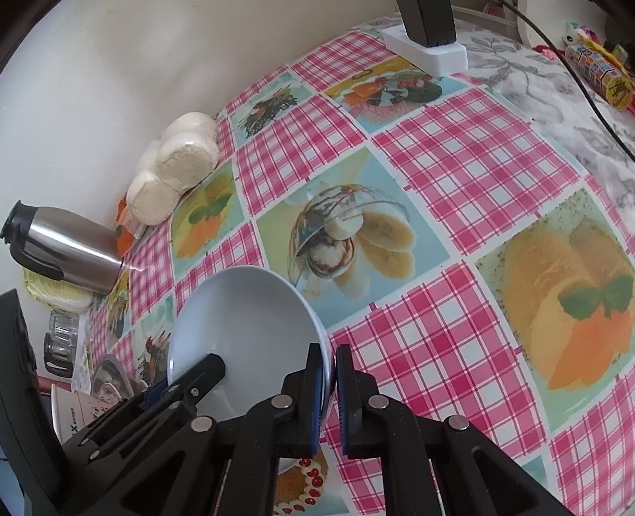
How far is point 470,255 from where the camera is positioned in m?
0.132

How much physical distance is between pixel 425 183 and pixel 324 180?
0.080 meters

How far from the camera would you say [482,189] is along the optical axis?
0.463 feet

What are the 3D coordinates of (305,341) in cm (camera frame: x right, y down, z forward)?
(-0.6, 4.3, 12.9)

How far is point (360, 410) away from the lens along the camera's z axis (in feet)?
0.228

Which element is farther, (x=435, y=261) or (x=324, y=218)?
(x=324, y=218)

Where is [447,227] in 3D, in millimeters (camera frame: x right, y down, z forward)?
(80, -20, 145)

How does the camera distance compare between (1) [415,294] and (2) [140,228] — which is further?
(2) [140,228]

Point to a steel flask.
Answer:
(68,251)

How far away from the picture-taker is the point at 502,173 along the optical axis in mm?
137

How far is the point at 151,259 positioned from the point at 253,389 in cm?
25.8

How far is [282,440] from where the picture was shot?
0.196ft

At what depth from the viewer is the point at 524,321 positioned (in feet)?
0.344

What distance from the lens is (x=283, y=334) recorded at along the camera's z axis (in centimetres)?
13.9

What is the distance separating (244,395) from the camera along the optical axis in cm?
14.2

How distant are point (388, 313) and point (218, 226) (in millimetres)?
187

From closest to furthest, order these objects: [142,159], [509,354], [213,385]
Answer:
[509,354] → [213,385] → [142,159]

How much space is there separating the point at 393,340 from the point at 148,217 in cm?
33.5
